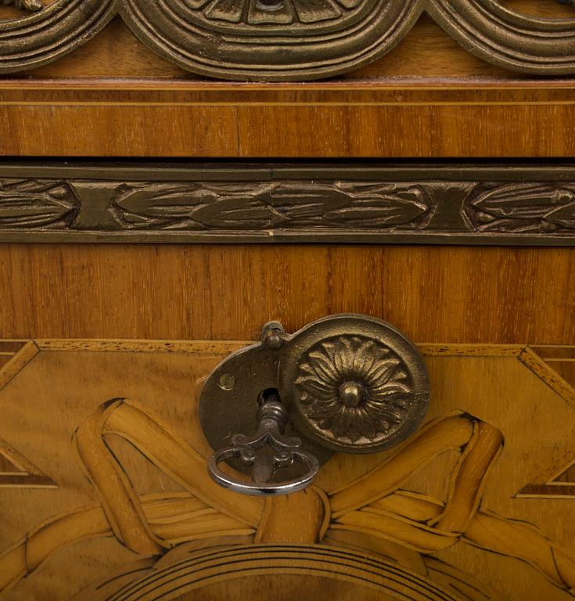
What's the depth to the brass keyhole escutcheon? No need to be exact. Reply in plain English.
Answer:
The depth is 277 mm.
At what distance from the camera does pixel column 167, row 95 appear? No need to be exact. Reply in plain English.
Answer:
264 mm.
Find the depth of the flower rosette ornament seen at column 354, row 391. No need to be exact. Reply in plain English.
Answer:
It's about 271 mm away.
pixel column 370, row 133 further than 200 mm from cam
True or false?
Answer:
true
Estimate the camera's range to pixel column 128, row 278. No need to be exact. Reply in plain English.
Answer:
Maybe 278 mm.
